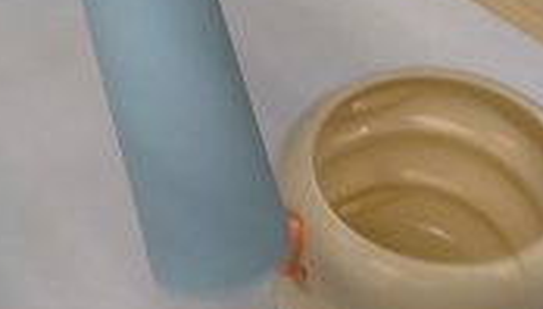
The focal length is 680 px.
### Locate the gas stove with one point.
not visible

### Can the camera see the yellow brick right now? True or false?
false

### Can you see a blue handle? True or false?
true

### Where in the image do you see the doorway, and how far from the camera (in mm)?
not in view

